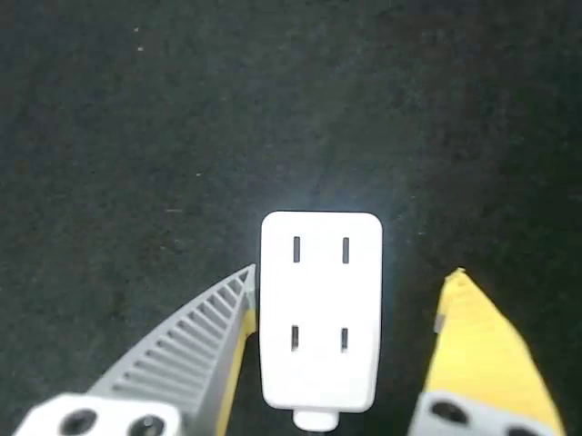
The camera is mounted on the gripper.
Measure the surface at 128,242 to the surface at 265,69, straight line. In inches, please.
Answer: 3.0 in
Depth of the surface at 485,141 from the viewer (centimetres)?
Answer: 13.6 cm
